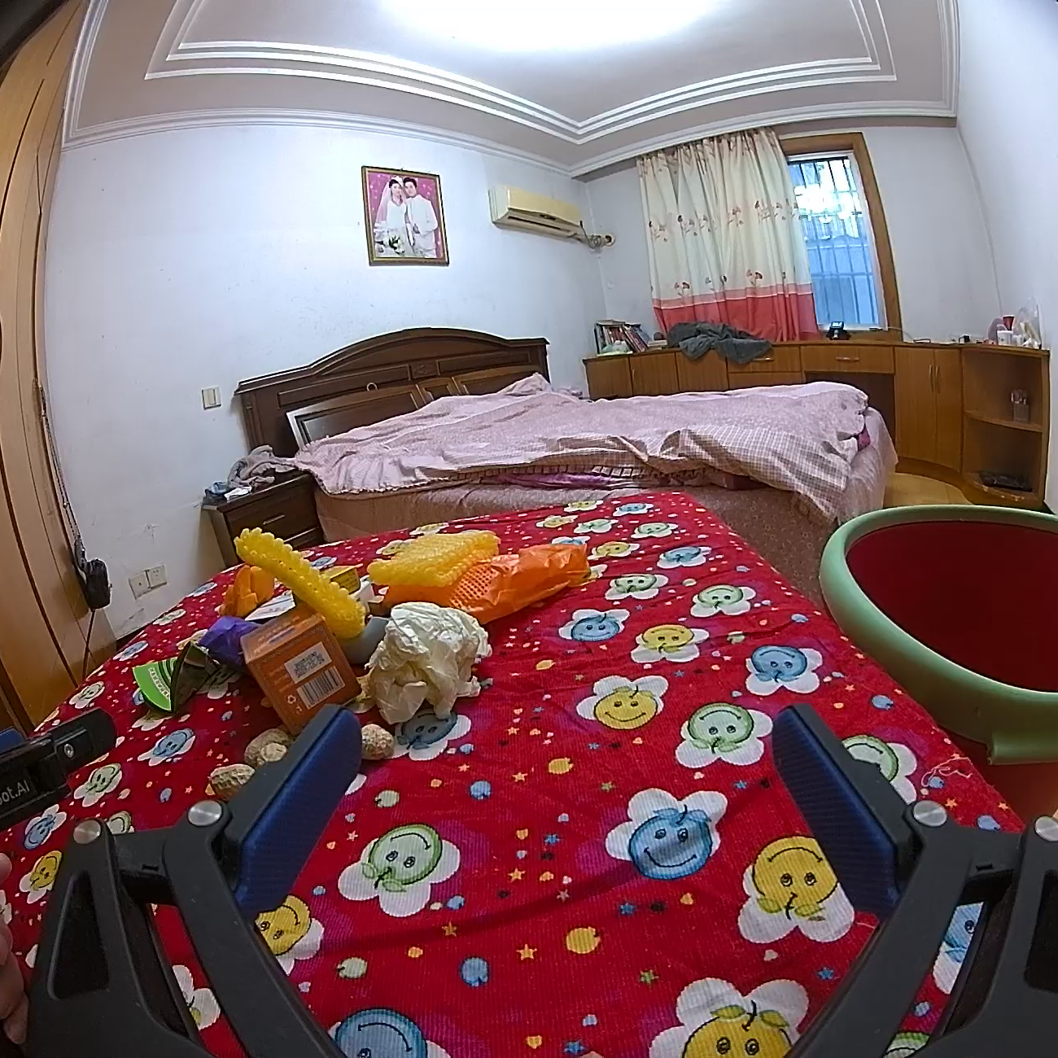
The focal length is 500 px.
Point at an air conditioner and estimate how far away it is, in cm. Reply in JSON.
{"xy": [535, 212], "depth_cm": 285.8}
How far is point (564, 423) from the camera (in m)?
1.840
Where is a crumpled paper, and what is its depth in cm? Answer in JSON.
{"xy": [429, 656], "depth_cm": 20.9}
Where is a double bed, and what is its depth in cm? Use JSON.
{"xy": [588, 440], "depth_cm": 112.8}
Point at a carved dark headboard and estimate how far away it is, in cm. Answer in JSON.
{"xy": [392, 375], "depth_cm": 239.1}
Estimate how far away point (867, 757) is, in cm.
14.4
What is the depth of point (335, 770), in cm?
9.3
